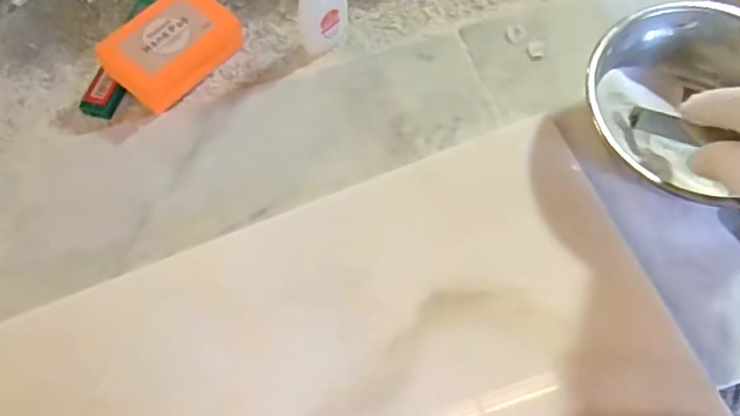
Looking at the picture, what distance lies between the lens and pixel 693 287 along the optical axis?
1.215ft

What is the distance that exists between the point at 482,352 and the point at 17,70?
41.2 centimetres

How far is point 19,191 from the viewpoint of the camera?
1.349ft

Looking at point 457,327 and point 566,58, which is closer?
point 457,327

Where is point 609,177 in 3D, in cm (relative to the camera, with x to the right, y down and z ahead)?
(16.5, -2.1, 40.2)

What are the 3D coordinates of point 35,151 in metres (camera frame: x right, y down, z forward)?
(-0.244, -0.041, 0.424)

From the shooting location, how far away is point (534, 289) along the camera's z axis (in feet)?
1.175

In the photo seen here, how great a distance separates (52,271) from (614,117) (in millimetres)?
393

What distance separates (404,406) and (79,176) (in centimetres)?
27.6

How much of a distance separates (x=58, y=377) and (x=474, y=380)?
252mm

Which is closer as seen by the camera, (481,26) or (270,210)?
(270,210)

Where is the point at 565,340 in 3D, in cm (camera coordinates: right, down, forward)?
(11.5, 7.8, 34.6)

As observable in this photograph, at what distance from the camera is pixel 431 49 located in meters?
0.451

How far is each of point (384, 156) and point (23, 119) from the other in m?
0.276

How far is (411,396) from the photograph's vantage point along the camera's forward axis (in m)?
0.345

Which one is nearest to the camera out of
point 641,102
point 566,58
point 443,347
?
point 443,347

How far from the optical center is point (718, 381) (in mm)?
354

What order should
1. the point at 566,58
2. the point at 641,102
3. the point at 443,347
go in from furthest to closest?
the point at 566,58 → the point at 641,102 → the point at 443,347

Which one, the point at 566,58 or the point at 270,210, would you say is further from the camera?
the point at 566,58

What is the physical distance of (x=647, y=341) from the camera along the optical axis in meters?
0.348

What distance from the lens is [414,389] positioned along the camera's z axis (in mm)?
347

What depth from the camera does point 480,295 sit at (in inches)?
14.23

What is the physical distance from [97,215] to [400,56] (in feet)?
0.818
